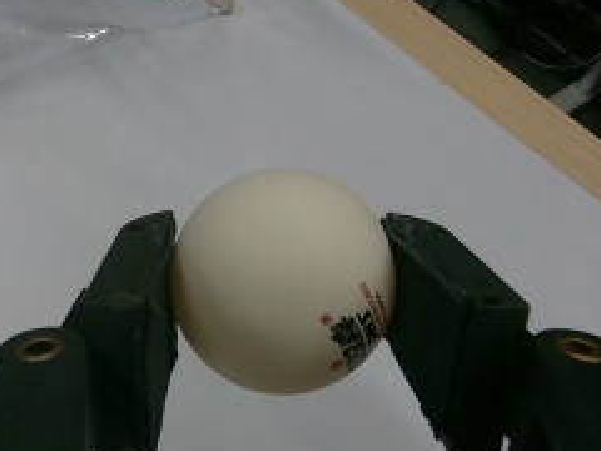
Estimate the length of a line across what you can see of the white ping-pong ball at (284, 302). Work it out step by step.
Actual size ≈ 3.6 cm
Edges: (284, 171), (284, 394)
Size in the image = 394 − 171 = 223 px
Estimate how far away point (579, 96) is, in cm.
143.5
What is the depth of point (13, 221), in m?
0.258
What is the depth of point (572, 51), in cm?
157.8
